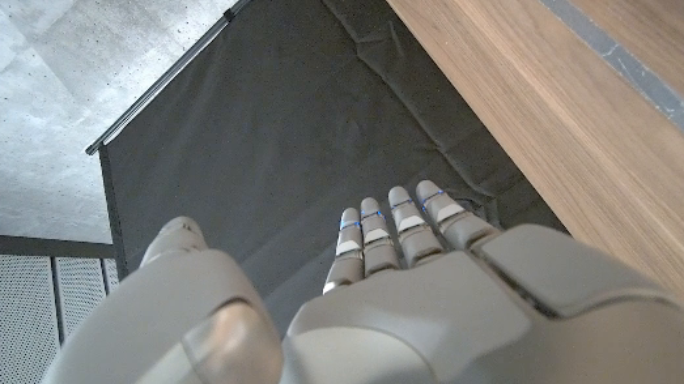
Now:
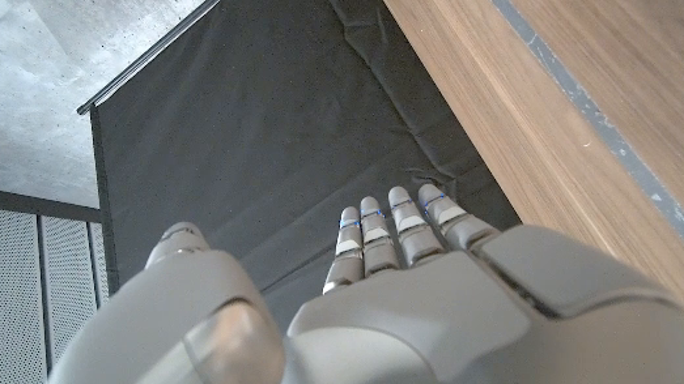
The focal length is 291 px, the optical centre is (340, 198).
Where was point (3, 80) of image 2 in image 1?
[11, 127]
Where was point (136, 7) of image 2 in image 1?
[140, 42]
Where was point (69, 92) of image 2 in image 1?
[77, 132]
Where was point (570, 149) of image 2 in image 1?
[662, 172]
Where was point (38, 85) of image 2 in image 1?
[46, 129]
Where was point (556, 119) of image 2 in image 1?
[641, 138]
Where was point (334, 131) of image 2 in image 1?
[355, 154]
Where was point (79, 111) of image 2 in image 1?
[87, 151]
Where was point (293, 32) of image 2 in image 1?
[302, 53]
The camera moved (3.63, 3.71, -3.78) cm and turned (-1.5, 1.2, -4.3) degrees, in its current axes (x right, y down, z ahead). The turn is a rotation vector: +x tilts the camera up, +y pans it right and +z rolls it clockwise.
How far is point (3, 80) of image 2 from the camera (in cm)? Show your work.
Same point in image 1: (11, 127)
Lens distortion: small, but non-square pixels can throw off triangulation
Depth by eye ≈ 86.3 cm
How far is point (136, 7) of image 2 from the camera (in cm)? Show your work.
Same point in image 1: (140, 42)
Lens distortion: small, but non-square pixels can throw off triangulation
Depth by eye ≈ 84.9 cm
